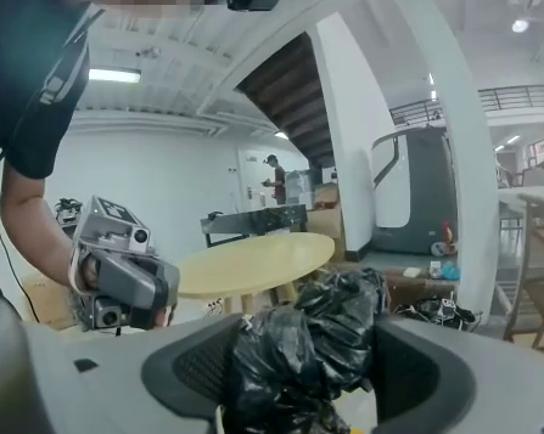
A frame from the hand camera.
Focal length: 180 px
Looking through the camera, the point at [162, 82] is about 2.12 meters away.
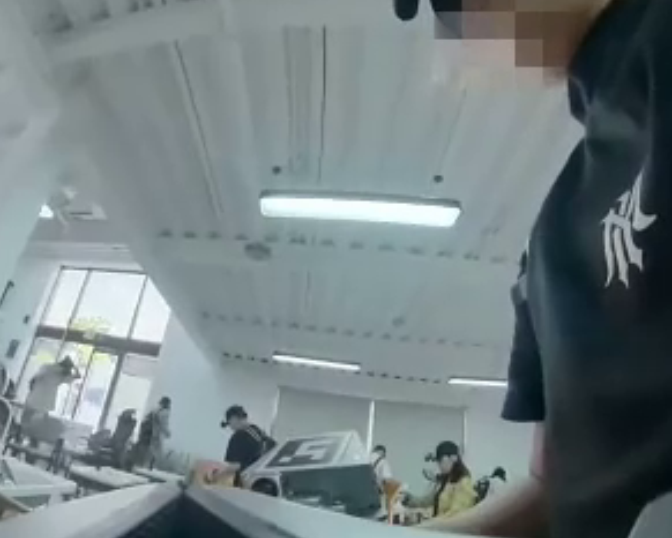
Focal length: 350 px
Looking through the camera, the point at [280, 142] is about 2.14 meters away.
